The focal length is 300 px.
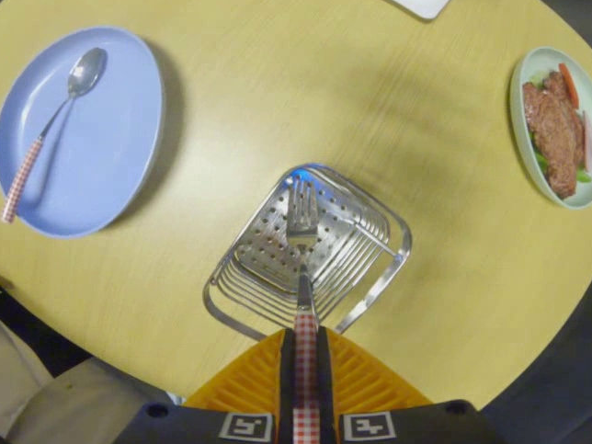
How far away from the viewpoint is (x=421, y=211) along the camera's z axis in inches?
10.18

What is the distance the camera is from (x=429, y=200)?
0.256 m

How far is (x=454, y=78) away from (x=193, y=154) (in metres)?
0.255

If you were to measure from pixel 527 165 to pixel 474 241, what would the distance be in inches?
4.18

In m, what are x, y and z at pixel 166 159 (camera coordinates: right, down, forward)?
(-0.113, -0.062, 0.241)

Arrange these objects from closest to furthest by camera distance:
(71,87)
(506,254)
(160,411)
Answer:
(160,411)
(71,87)
(506,254)

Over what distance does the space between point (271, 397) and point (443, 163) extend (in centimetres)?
25.3

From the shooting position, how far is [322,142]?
244 millimetres

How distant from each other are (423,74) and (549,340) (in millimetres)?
473

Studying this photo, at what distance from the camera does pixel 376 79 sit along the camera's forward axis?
22.9 centimetres

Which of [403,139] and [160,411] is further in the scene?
[403,139]

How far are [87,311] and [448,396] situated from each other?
47.9cm

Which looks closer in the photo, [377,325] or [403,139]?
[403,139]

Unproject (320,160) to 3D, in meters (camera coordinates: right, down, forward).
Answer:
(0.020, -0.059, 0.246)

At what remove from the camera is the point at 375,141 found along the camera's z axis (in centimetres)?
24.3

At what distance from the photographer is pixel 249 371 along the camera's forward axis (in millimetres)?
101

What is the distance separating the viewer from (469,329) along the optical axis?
0.291 meters

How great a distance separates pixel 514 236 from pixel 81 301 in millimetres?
487

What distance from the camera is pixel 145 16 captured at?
0.205 meters

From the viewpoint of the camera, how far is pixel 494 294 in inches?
11.11

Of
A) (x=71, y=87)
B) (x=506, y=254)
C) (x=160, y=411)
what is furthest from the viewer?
(x=506, y=254)

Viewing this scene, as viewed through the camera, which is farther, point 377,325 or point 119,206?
point 377,325

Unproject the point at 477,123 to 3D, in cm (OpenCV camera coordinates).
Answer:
(17.4, -10.8, 23.8)
